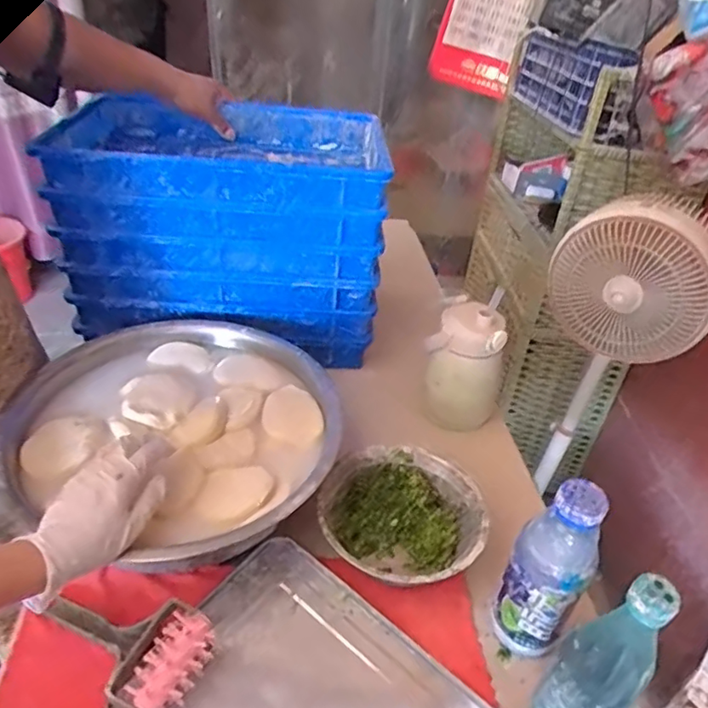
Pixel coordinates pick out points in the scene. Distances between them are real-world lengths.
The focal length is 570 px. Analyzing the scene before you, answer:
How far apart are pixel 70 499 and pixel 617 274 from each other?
31.46 inches

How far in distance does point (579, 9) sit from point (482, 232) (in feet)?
1.996

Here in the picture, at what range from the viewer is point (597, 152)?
3.526 ft

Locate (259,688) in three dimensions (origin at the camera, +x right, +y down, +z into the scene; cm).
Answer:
(-8.8, 31.2, 53.0)

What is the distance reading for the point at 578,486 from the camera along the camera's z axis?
1.578 feet

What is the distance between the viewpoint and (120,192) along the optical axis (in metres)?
0.738

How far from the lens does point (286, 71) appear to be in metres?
1.601

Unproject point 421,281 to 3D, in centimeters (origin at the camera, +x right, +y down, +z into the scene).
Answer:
(14.6, -15.7, 122.2)

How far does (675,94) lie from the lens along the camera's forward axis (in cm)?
100.4

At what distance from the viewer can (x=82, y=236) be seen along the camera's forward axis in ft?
2.566

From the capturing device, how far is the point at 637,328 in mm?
891

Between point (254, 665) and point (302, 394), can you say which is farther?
point (302, 394)

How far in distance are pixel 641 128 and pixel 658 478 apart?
0.764m

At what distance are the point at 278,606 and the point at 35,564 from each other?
0.801ft

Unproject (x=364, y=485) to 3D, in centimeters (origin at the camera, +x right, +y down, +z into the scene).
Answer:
(1.3, 16.3, 70.3)

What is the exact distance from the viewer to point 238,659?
55.3 centimetres

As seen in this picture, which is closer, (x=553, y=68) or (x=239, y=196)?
(x=239, y=196)

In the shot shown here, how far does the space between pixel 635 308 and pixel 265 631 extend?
70.1cm

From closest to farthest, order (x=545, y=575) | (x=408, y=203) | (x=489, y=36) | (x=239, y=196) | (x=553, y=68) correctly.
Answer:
(x=545, y=575), (x=239, y=196), (x=553, y=68), (x=489, y=36), (x=408, y=203)

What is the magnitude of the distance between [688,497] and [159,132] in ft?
4.109

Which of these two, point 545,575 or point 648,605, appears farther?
point 545,575

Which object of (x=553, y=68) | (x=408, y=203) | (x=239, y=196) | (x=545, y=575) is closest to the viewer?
(x=545, y=575)

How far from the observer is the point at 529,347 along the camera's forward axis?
4.448ft
